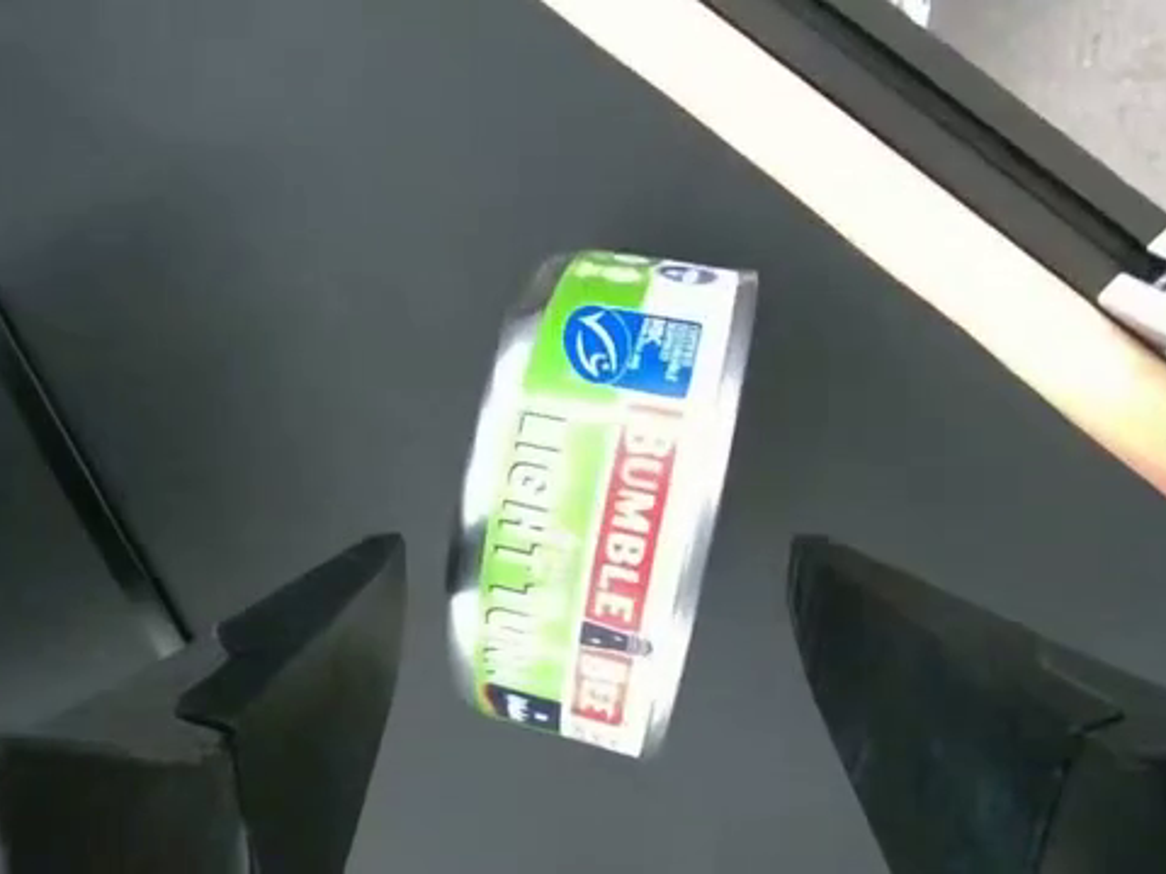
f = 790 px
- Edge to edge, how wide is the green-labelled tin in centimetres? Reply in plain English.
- That'd be about 3.4 centimeters.
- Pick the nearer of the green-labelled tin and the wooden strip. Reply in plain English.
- It's the green-labelled tin.
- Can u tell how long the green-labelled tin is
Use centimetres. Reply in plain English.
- It comes to about 7.1 centimeters.
